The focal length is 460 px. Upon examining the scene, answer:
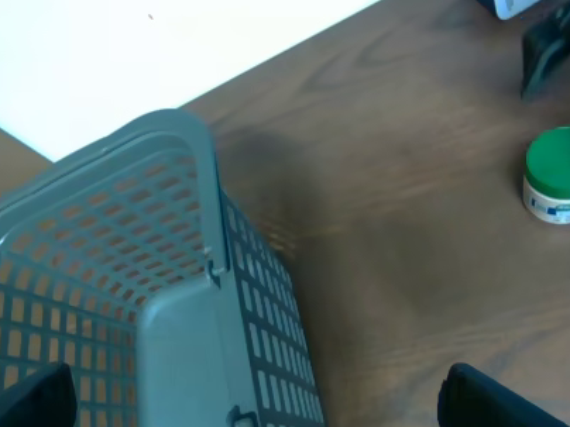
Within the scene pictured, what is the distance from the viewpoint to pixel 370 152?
61.3 centimetres

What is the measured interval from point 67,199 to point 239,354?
258 mm

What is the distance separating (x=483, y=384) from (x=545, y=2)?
672 millimetres

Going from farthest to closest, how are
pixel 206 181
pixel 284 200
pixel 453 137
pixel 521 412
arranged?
pixel 284 200, pixel 453 137, pixel 206 181, pixel 521 412

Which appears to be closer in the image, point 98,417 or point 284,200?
point 98,417

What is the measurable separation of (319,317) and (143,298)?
9.63 inches

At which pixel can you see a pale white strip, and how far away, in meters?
(153, 57), 0.728 meters

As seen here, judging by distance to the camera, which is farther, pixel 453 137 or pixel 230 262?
pixel 453 137

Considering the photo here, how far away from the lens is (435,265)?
1.712 ft

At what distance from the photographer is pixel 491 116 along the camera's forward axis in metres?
0.570

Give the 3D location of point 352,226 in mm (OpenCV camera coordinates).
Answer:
(82, 16, 578)

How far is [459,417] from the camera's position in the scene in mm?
88

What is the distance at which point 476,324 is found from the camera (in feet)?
1.587

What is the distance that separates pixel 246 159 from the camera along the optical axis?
2.269ft

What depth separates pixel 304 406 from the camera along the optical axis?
1.354ft

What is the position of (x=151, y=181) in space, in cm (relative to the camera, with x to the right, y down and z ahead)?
(-12.7, -3.1, 42.8)

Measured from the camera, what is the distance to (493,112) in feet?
1.872

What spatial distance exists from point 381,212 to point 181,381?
327 millimetres
